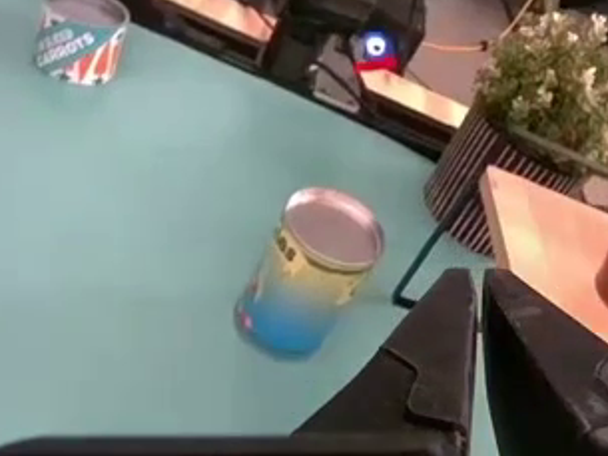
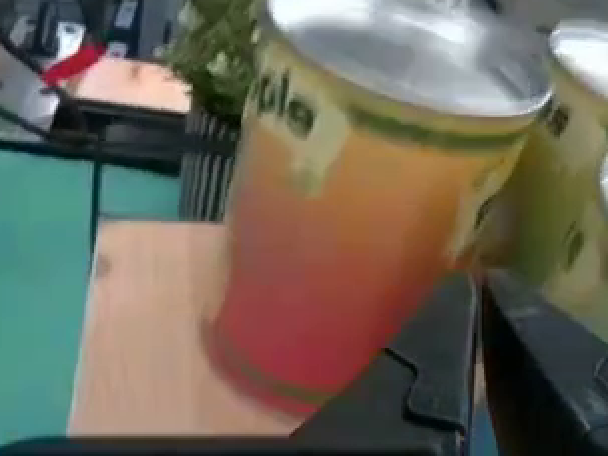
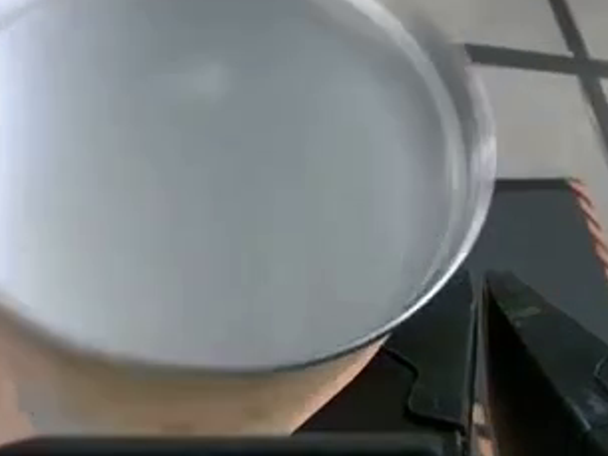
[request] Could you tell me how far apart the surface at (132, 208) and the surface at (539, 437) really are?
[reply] 5.7 cm.
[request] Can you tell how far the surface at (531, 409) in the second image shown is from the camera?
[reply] 7.0 cm.
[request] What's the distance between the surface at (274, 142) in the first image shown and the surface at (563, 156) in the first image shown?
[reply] 26.9 cm.
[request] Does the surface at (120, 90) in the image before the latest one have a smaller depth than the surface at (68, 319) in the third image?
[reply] No.
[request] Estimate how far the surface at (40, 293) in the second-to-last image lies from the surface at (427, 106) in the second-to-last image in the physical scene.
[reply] 32.7 cm.
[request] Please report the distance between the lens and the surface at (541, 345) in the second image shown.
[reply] 7.3 cm.
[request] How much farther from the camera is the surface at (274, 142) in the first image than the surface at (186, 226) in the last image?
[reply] 53.9 cm.
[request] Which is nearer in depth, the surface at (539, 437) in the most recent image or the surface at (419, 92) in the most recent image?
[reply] The surface at (539, 437) in the most recent image.
